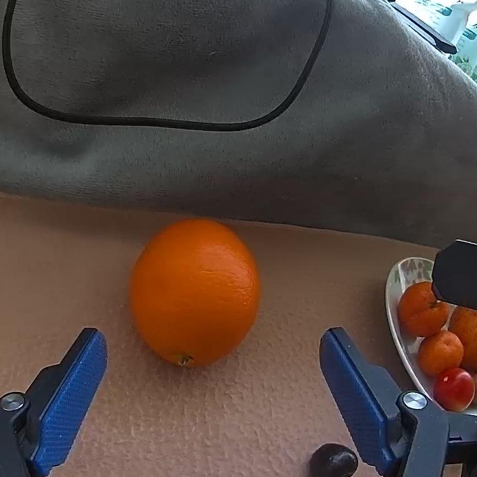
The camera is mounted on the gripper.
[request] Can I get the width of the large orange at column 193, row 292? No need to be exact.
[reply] 0.07 m.
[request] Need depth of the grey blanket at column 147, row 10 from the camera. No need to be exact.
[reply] 0.13 m.
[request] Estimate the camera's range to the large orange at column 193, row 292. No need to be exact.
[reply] 0.14 m.
